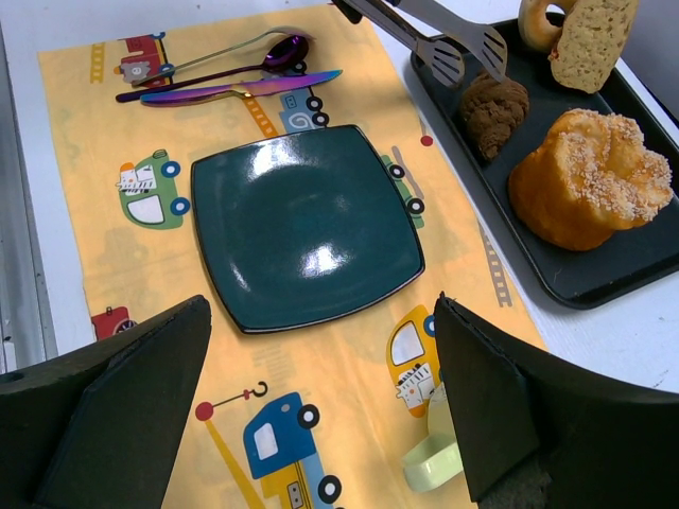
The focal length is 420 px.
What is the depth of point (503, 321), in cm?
38.0
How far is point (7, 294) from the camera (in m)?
0.347
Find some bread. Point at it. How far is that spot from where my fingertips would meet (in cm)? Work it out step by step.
Where the fingertips would meet: at (322, 307), depth ≈ 14.9 cm
Bread: at (493, 106), depth ≈ 42.3 cm
Ahead = object depth - fingertip depth = 42.3 - 14.9 = 27.4 cm
Right of the fingertips ≈ 16.4 cm
Down from the fingertips ≈ -17.5 cm
Distance = √(ahead² + right² + down²) = √(27.4² + 16.4² + (-17.5)²) = 36.4 cm
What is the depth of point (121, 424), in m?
0.088
